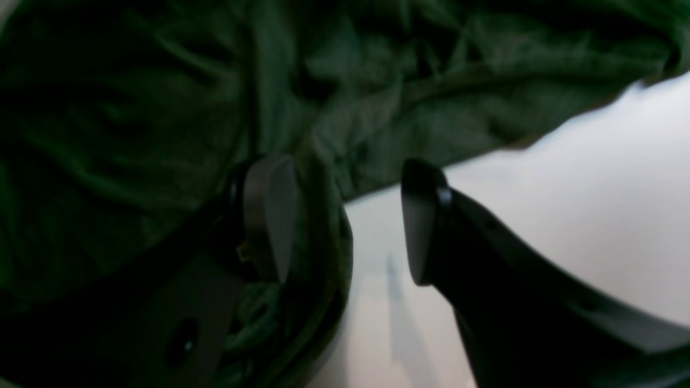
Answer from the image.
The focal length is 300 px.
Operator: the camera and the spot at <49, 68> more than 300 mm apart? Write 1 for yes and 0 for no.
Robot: 0
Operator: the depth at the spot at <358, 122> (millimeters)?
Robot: Around 171 mm
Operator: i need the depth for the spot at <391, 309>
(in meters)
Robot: Around 0.164 m
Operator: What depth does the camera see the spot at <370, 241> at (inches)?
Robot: Around 6.7 in
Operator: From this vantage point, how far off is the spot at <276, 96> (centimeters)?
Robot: Around 17.7 cm
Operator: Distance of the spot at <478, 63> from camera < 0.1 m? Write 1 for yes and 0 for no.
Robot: 0
